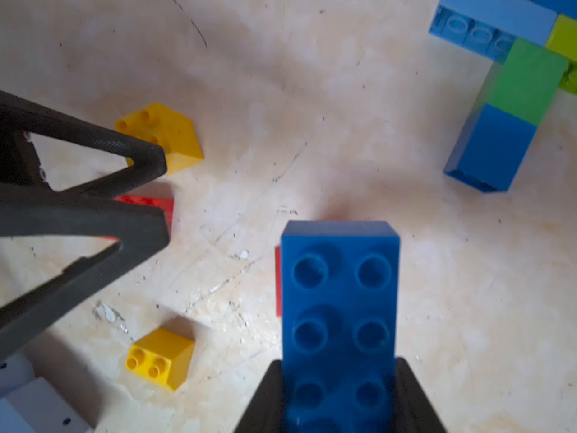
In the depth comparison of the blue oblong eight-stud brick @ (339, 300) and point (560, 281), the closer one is the blue oblong eight-stud brick @ (339, 300).
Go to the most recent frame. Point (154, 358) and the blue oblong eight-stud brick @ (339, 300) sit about 18 cm from each other.
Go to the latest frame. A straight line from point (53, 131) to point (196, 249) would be 11 cm long.
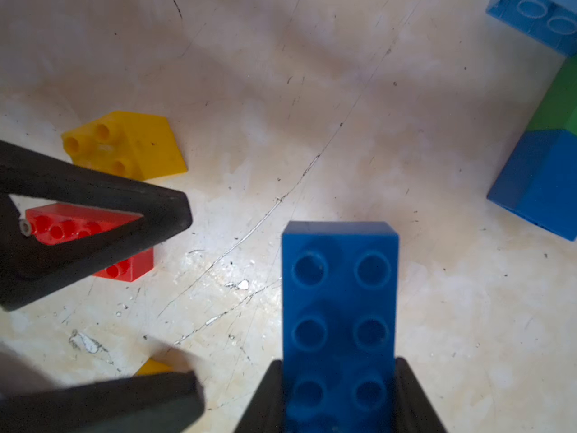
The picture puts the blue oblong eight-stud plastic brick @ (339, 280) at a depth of 8 cm.
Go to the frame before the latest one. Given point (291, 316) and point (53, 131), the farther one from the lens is point (53, 131).
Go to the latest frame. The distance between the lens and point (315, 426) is 9 cm.
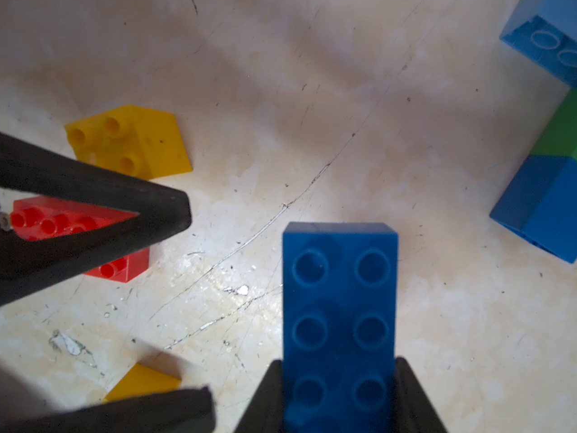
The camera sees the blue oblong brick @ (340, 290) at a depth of 8 cm.
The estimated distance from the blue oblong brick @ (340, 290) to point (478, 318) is 15 cm.
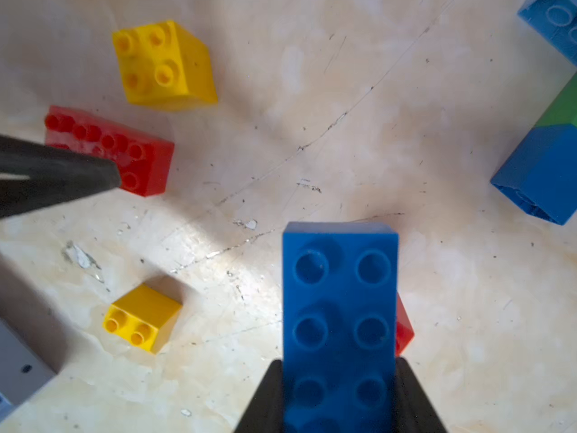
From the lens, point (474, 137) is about 17 cm away.
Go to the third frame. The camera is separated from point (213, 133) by 18 cm.
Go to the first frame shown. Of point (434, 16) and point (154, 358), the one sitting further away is point (154, 358).
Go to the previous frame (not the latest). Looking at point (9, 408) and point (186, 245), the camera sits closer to point (186, 245).
